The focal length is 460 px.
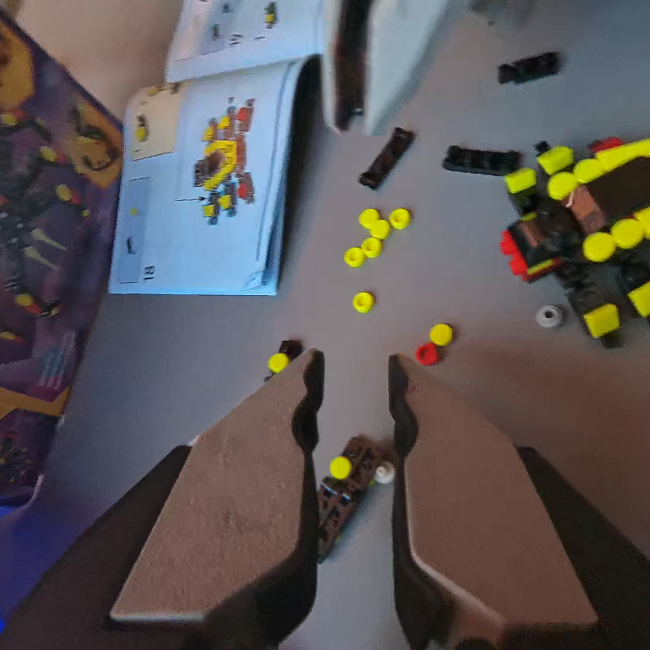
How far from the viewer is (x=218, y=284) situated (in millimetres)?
224

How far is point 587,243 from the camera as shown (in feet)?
0.448

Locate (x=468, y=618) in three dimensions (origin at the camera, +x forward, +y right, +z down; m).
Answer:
(0.058, 0.021, 0.042)

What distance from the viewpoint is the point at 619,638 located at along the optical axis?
5.2cm

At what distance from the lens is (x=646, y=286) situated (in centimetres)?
13.3

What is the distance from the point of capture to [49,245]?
0.236m

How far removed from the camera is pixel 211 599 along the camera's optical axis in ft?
0.202

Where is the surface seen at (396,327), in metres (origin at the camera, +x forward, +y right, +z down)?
(0.182, 0.029, 0.003)

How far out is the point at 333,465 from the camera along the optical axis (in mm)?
163

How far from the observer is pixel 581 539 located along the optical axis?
0.067m

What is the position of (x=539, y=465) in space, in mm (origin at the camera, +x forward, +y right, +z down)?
(83, 42, 28)

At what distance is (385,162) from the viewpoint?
211 mm

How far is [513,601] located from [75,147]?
10.51 inches
